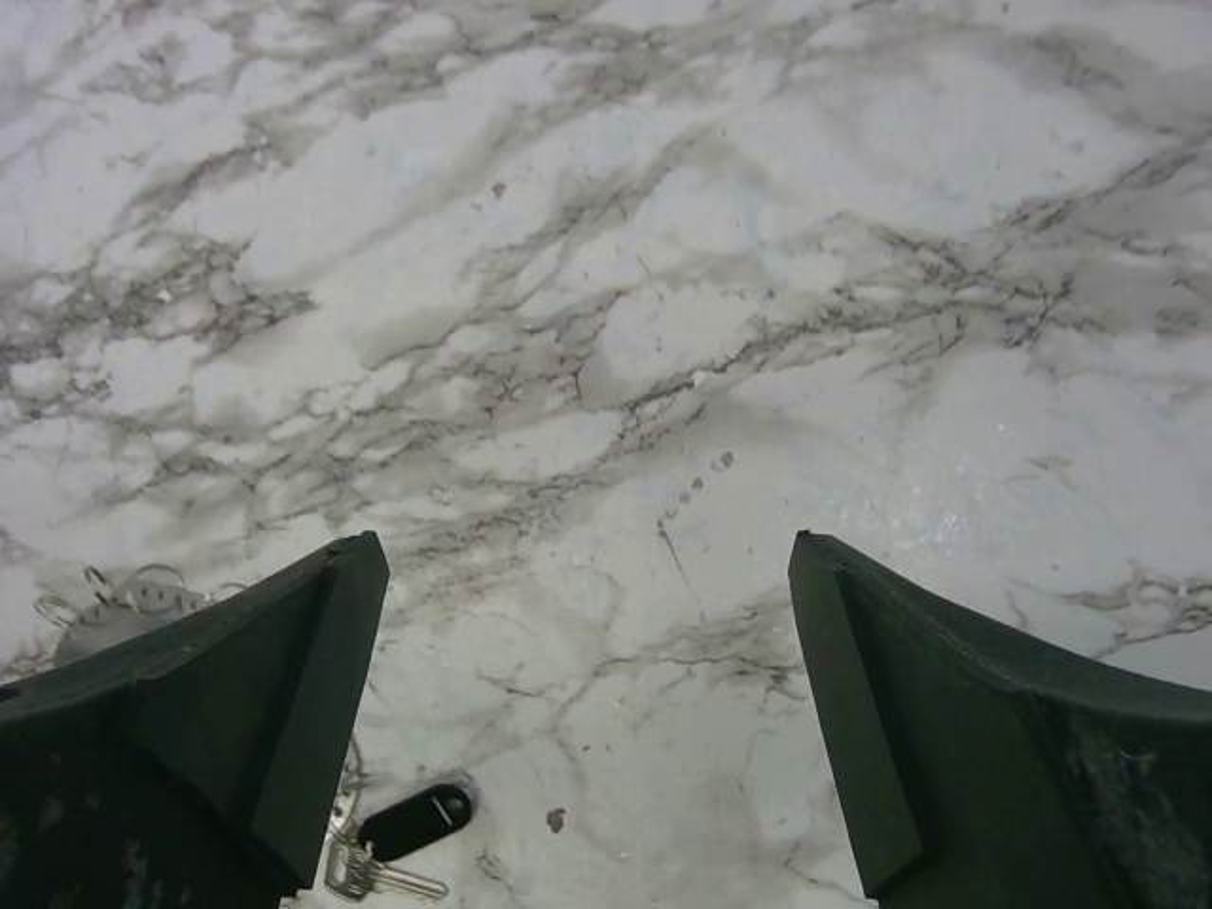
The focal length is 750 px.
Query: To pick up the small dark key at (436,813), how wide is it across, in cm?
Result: 2.1 centimetres
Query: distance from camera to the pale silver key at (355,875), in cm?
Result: 30.4 centimetres
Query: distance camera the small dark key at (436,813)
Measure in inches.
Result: 11.7 inches
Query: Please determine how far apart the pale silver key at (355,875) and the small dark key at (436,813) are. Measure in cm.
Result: 4.7 centimetres
